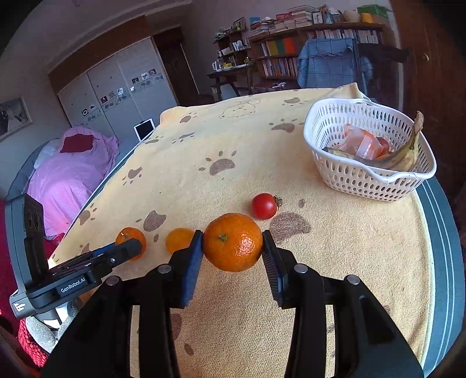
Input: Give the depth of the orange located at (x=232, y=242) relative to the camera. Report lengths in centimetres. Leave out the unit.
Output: 10.0
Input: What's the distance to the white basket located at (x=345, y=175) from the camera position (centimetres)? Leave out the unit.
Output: 14.8
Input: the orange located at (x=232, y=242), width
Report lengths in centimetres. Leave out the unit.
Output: 3.7
